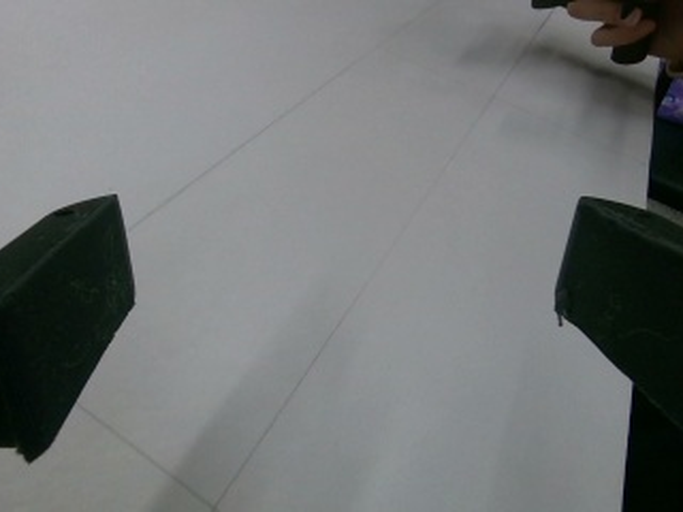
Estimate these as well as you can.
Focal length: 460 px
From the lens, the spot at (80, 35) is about 26.2 cm away.
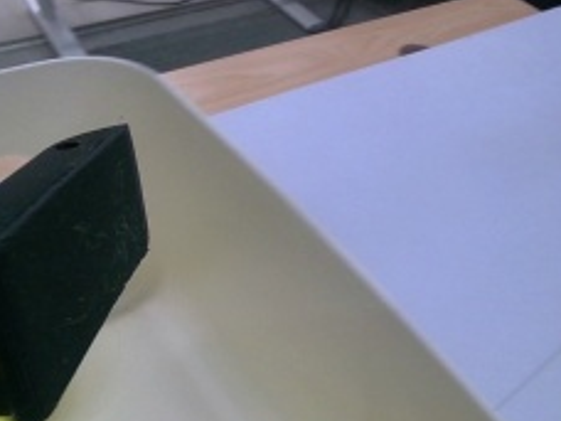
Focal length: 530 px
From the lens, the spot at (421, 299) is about 31.5 cm away.
